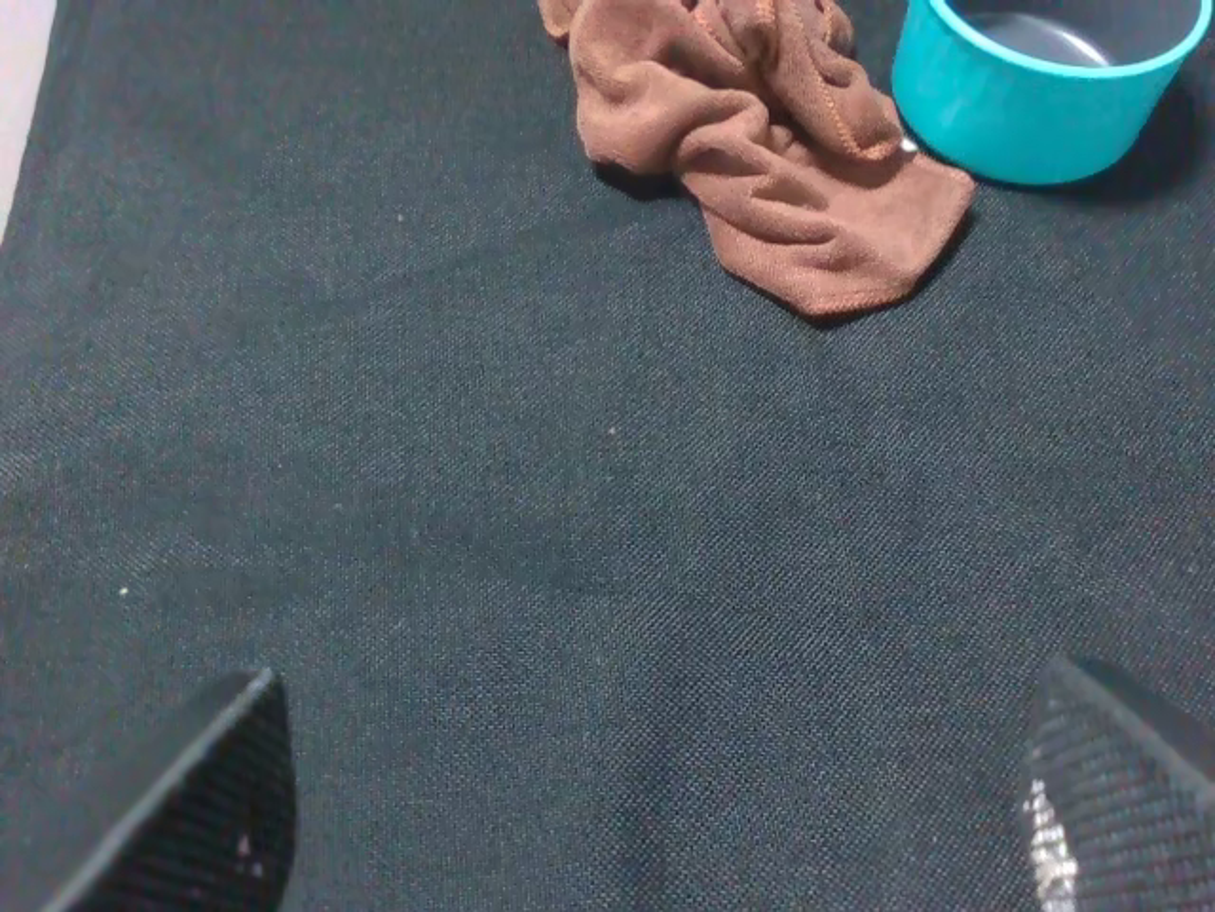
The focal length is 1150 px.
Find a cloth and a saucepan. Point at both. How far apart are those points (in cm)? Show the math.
Cloth: at (769, 133), depth ≈ 45.3 cm
Saucepan: at (1043, 86), depth ≈ 42.2 cm
Offset in the image plane ≈ 9.5 cm
Depth offset = 45.3 - 42.2 = 3.1 cm
Distance = sqrt(offset in the image plane^2 + depth offset^2) = sqrt(9.5^2 + 3.1^2) = 10.0 cm
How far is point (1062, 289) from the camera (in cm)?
43.9
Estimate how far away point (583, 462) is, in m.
0.40
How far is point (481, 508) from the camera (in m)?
0.39
